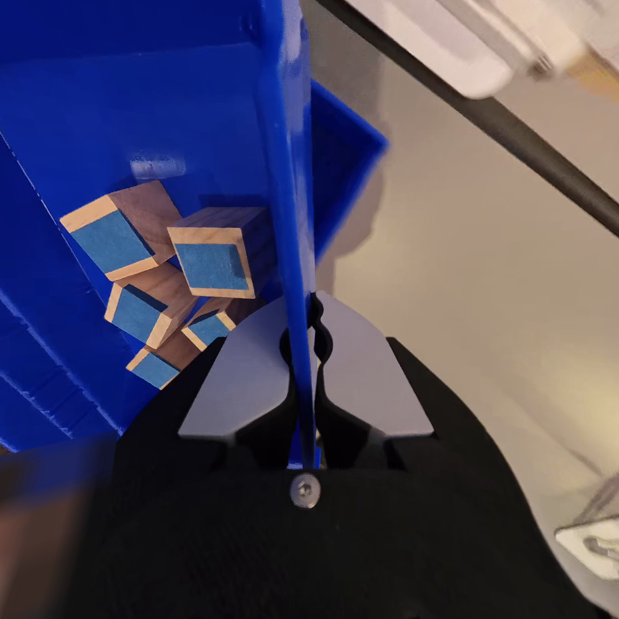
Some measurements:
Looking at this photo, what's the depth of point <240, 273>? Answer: The depth is 12.9 centimetres.
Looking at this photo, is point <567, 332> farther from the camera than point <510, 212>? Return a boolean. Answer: true
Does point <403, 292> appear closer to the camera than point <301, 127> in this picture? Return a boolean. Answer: false
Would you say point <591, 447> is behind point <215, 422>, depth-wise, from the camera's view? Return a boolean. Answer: true
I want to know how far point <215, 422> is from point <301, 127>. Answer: I'd say 8.6 centimetres.
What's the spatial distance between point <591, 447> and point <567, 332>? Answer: 23.9 centimetres or so.
